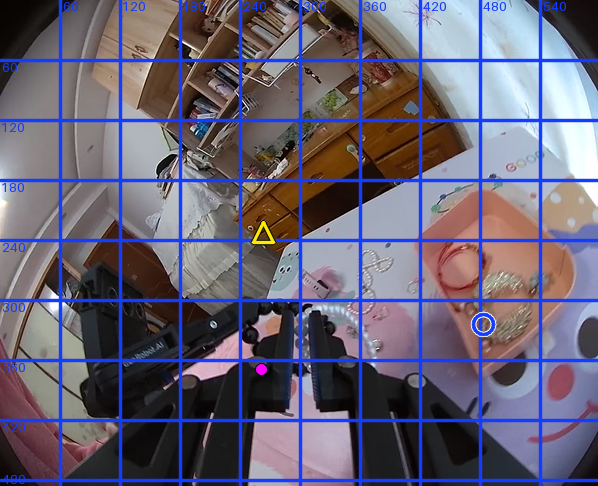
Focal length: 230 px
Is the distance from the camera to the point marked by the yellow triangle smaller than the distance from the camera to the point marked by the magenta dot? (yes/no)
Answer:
no
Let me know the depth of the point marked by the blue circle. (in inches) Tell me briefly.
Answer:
Around 6.5 in.
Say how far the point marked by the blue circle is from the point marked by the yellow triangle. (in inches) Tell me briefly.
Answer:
48.5 in
